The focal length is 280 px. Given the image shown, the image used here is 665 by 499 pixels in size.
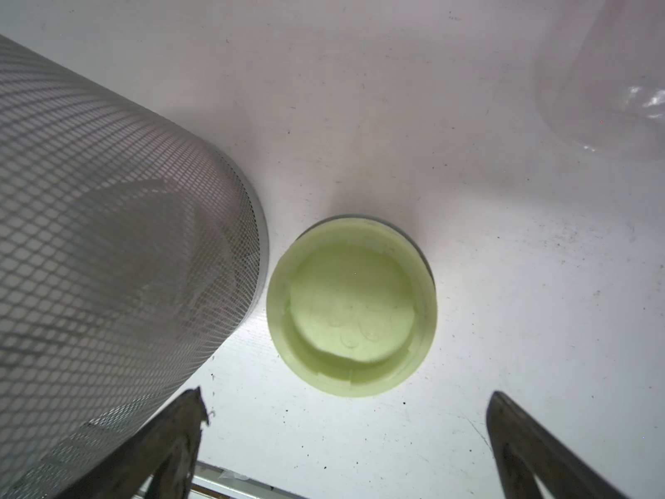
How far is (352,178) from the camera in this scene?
22.7 cm

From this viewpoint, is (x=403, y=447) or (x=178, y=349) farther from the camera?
(x=403, y=447)

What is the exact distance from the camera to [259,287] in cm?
24.3

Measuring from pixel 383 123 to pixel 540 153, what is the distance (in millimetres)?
118

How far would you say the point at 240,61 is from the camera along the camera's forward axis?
0.231 metres

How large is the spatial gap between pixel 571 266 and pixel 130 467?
0.896ft

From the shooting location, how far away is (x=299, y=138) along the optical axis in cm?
23.0

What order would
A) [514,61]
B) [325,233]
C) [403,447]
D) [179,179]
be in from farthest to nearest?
[403,447] > [514,61] > [179,179] > [325,233]

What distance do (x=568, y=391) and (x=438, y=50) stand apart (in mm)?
271

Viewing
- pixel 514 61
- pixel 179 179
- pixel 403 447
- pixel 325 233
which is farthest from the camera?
pixel 403 447

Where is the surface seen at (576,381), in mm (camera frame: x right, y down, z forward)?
(196, 99, 218)

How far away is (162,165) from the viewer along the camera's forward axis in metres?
0.142

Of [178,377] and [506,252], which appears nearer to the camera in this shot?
[178,377]

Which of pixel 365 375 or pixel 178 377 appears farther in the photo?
pixel 178 377

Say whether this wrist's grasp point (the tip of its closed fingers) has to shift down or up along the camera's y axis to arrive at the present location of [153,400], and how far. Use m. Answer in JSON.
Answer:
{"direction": "down", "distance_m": 0.026}

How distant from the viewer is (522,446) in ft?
0.238

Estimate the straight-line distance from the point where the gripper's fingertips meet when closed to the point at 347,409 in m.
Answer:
0.182

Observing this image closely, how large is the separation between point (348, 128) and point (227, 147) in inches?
4.12

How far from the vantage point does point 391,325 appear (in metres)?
0.134

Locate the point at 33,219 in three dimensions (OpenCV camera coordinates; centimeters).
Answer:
(-8.6, -0.8, 8.4)

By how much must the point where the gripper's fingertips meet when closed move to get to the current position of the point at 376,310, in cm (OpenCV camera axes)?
(1.7, -2.3, 3.9)

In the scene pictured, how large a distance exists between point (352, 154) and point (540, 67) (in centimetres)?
14.6

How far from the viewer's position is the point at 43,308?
8.5 cm

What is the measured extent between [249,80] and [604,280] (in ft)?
1.035

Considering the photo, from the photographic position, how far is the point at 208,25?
0.232 metres

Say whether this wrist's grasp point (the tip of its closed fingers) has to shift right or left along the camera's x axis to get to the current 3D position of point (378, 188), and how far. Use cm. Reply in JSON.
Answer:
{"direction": "right", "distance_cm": 3.4}

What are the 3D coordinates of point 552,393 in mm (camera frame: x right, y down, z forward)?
(180, 109, 223)
